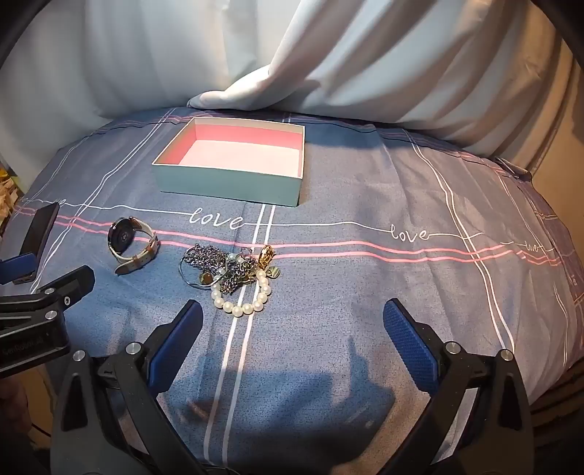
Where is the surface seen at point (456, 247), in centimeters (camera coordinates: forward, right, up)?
(25.4, 23.1, -1.5)

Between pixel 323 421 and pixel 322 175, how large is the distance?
12.14 inches

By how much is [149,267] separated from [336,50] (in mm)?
411

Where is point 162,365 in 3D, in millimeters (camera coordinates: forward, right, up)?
(63, -48, -48)

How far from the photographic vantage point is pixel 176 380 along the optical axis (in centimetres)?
13.3

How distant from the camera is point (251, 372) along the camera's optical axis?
14.8 cm

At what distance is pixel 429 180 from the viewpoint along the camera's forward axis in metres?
0.34

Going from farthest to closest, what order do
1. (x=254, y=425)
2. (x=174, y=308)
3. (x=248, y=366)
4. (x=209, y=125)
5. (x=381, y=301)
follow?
(x=209, y=125)
(x=381, y=301)
(x=174, y=308)
(x=248, y=366)
(x=254, y=425)

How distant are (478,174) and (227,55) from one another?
0.66m

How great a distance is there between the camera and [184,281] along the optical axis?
0.20 meters

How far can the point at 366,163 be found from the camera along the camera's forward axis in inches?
14.05

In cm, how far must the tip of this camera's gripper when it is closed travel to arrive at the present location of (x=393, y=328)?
6.0

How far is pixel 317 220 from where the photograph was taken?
0.884ft

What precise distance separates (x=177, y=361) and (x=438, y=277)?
266 millimetres

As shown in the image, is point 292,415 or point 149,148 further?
point 149,148

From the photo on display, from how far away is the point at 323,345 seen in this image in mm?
168

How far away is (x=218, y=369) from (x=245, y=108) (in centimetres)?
46.9

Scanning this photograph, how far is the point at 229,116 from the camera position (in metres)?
0.43

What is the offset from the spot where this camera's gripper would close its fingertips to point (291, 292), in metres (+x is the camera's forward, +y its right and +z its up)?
(0.079, -0.001, -0.016)

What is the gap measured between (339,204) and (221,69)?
417mm

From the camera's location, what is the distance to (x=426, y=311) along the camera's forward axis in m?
0.20

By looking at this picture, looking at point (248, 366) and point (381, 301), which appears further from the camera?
point (381, 301)

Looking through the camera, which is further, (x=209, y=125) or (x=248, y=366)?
(x=209, y=125)

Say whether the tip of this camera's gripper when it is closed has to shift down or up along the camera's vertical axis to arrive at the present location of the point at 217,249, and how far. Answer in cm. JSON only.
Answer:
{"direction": "up", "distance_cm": 2.3}

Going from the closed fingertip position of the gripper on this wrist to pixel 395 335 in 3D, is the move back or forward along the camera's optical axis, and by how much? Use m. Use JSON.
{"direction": "back", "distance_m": 0.036}

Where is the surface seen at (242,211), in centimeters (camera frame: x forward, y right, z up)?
(27.2, -6.0, 3.1)

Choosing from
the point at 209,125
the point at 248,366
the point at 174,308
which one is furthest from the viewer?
the point at 209,125
